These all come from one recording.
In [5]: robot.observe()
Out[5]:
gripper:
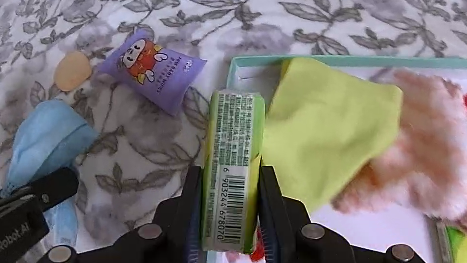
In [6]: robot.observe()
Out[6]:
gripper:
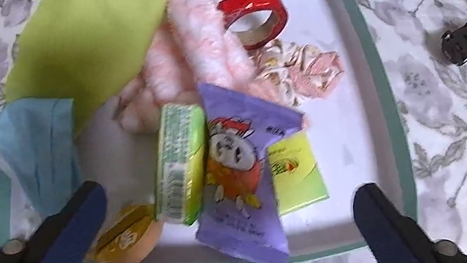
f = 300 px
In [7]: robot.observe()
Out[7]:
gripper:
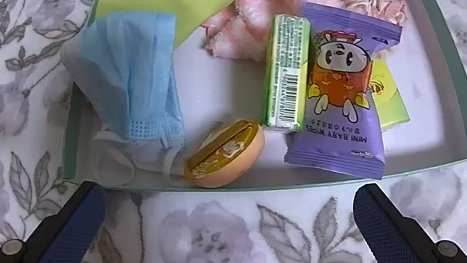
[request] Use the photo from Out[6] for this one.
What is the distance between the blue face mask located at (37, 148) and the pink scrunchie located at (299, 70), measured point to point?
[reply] Best guess: 18.0 cm.
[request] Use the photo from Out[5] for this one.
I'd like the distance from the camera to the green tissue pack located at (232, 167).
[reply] It's about 10.9 cm away.
